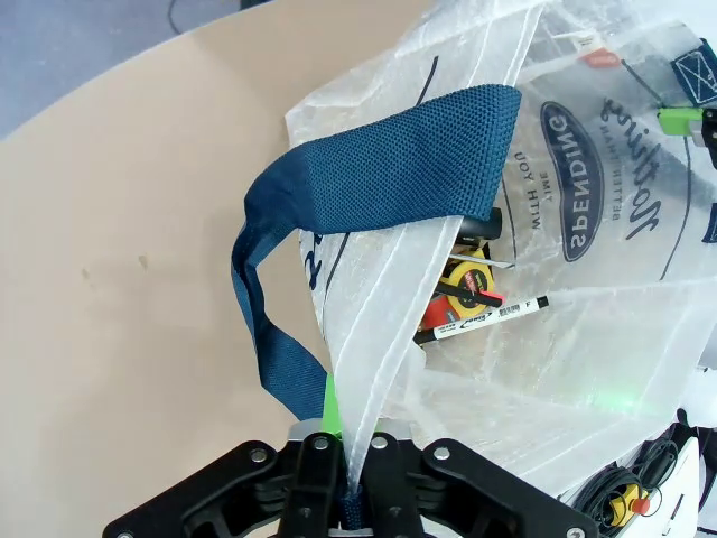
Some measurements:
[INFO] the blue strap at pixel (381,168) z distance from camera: 10.0cm.
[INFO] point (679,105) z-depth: 13.9cm.
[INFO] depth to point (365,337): 10.4cm.
